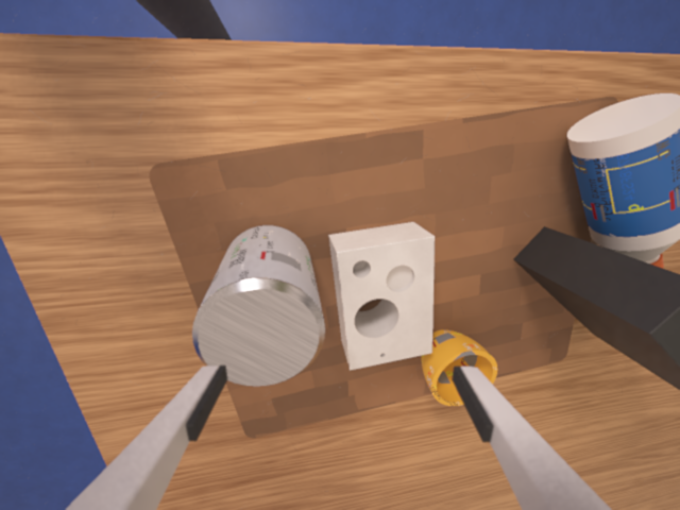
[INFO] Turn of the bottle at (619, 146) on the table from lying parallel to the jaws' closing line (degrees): 58°
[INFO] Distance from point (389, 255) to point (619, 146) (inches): 7.4 inches
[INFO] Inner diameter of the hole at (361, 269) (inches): 0.6 inches
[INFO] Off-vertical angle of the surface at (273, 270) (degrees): 0°
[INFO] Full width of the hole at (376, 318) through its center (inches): 1.6 inches
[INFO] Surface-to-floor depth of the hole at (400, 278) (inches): 0.2 inches
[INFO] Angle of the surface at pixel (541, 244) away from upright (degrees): 0°
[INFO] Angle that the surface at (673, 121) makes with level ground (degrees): 7°
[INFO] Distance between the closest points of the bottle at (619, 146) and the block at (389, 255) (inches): 5.5 inches
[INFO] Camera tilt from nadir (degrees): 24°
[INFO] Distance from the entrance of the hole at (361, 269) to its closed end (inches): 0.6 inches
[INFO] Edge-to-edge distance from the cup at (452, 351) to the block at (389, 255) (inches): 0.4 inches
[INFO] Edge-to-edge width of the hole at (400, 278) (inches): 1.0 inches
